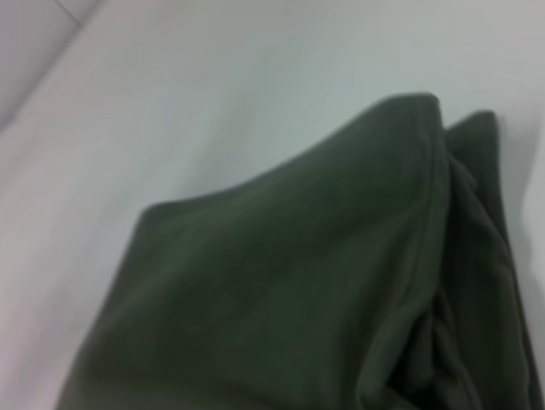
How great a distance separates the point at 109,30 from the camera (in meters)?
0.912

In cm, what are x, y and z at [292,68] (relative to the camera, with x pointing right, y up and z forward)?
(1.8, 12.1, 49.9)

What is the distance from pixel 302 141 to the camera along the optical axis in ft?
1.379

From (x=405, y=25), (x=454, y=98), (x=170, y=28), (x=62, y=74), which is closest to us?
(x=454, y=98)

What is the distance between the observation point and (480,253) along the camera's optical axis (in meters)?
0.270

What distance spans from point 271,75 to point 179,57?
200 millimetres

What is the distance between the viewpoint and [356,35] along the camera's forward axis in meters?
0.470

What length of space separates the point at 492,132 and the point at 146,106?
0.425 m

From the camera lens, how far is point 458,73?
0.365 meters

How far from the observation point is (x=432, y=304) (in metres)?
0.266

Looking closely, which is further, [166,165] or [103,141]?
[103,141]

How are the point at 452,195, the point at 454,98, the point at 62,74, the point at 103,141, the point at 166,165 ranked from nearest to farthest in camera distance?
the point at 452,195 → the point at 454,98 → the point at 166,165 → the point at 103,141 → the point at 62,74

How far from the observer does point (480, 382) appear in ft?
0.766

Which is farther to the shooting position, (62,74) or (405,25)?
(62,74)

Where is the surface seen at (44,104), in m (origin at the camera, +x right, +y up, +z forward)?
(-0.344, 0.151, 0.863)

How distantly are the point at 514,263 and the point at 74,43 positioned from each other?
0.914 meters

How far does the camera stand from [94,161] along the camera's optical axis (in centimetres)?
62.6

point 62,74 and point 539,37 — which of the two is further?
point 62,74

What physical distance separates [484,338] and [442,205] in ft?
0.243

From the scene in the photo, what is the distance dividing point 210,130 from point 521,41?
27.0cm

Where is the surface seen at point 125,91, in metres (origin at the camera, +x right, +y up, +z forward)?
(-0.182, 0.140, 0.705)

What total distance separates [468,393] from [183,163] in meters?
0.336

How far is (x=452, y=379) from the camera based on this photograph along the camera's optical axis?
23.9 centimetres
